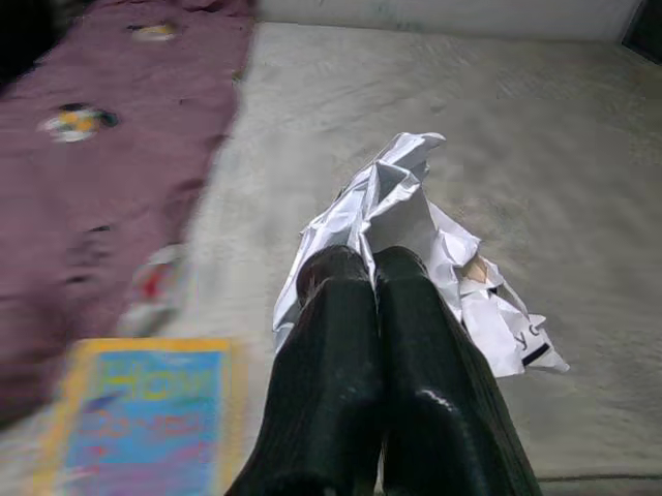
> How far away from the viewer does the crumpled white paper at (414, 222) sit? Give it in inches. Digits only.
4.6
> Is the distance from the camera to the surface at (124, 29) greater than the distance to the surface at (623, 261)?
yep
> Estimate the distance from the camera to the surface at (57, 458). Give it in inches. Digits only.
14.0
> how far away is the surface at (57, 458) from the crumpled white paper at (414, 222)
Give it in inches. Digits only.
15.6
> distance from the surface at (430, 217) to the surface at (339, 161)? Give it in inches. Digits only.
25.2
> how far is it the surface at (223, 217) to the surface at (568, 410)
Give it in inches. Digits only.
19.4
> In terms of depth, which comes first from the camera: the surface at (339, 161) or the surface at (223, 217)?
surface at (223, 217)
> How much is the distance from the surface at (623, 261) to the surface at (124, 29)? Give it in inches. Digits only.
45.8
